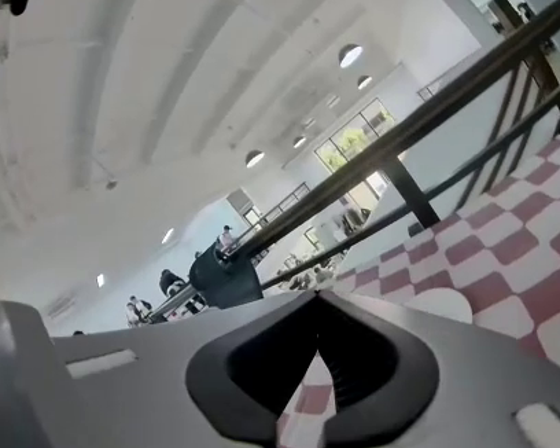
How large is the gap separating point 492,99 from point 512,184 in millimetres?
1849

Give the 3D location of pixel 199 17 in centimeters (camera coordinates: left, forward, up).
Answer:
(121.4, 190.7, 260.7)

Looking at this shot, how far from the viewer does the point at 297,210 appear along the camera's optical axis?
72.1 cm

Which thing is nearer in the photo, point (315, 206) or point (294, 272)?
point (315, 206)

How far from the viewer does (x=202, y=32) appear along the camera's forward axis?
7.063 feet

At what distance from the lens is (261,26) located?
2446mm

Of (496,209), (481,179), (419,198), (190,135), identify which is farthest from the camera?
(190,135)

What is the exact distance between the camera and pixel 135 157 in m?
3.51

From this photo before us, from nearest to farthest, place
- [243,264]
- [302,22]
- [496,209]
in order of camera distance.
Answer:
[496,209] < [243,264] < [302,22]

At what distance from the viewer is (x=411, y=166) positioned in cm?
164.8

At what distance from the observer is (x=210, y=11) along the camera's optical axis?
189.8 cm

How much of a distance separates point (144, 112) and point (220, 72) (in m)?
1.41

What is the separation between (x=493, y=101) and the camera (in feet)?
3.46

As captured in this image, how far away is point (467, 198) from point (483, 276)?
1.92m

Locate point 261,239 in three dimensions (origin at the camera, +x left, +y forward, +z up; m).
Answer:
(0.075, 0.854, -0.064)

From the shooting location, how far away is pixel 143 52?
75.12 inches

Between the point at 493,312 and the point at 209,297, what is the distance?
108.8cm

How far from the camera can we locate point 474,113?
1.20 meters

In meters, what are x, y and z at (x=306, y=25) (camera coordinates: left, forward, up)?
(-0.325, 2.645, 3.467)

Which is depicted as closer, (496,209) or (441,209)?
(496,209)

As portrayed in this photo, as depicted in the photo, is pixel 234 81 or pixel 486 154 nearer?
pixel 486 154

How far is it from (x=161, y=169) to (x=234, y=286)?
425.2 centimetres

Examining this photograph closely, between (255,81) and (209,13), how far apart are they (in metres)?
1.69
